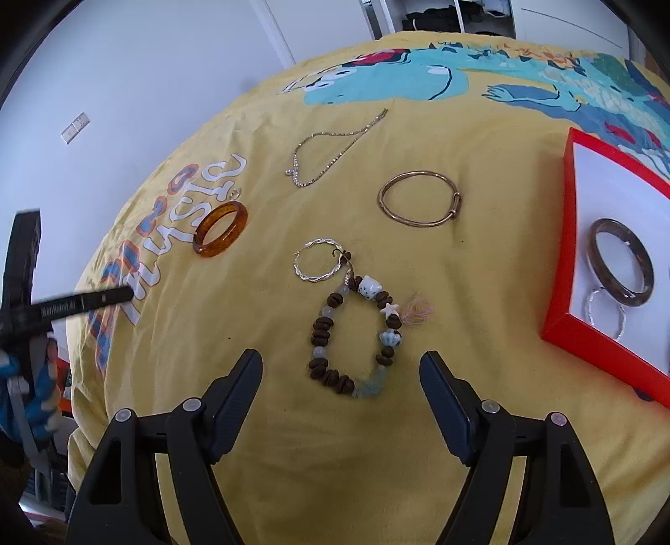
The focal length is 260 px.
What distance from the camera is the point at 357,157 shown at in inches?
9.68

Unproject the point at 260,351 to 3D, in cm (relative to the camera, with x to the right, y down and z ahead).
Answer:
(-5.5, 4.4, 16.6)

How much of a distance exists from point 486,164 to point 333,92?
0.349m

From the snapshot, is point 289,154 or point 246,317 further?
point 289,154

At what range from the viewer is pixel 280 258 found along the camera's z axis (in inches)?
8.12

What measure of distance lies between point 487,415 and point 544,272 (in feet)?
0.384

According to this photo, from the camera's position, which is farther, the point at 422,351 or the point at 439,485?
the point at 422,351

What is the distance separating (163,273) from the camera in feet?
0.809

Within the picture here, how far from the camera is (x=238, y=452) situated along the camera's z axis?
0.434ft

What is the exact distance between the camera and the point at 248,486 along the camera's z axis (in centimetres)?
11.9

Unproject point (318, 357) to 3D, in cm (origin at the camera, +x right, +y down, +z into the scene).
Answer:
(-1.4, 4.2, 14.8)

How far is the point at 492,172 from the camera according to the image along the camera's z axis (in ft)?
0.593

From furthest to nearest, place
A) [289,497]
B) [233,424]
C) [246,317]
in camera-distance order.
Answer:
[246,317], [289,497], [233,424]

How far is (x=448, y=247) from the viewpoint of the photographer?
16.5cm

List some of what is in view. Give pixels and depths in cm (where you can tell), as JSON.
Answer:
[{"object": "red-rimmed tray", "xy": [565, 252]}, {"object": "amber bangle", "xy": [220, 229]}, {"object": "thin silver hoop", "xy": [605, 312]}, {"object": "yellow printed bedspread", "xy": [419, 439], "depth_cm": 11.1}, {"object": "dark brown bangle", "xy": [621, 263]}, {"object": "twisted silver hoop", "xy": [317, 261]}]

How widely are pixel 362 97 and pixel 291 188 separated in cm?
22.5

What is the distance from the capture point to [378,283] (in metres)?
0.159

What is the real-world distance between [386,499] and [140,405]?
0.221 m
